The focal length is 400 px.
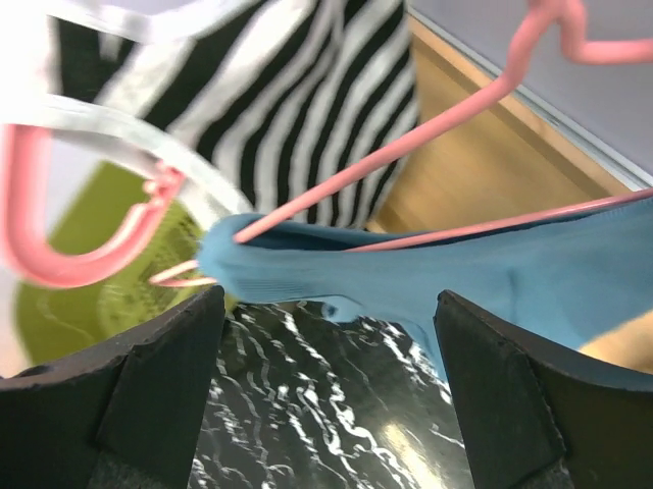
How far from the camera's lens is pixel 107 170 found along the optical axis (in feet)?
2.013

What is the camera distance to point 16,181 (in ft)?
0.541

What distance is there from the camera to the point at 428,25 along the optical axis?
566 mm

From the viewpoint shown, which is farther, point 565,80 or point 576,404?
point 565,80

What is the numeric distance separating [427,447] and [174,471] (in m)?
0.477

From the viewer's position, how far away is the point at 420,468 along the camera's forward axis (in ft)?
1.666

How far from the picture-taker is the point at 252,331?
2.116 ft

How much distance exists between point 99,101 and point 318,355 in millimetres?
480

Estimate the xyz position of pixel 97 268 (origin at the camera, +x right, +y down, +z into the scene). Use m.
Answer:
(-0.123, 0.010, 0.209)

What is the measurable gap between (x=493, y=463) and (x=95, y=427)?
8.8 cm

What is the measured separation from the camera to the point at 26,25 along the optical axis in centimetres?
14.7

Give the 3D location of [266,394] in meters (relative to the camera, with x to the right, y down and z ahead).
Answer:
(-0.099, 0.226, 0.617)

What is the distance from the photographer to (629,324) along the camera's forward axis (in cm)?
43.3

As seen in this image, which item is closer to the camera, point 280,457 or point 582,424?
point 582,424

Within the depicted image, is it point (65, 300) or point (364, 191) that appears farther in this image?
point (65, 300)

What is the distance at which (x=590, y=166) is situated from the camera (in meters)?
0.455

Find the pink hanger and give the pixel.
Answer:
[450, 117]

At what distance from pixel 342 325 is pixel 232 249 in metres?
0.431
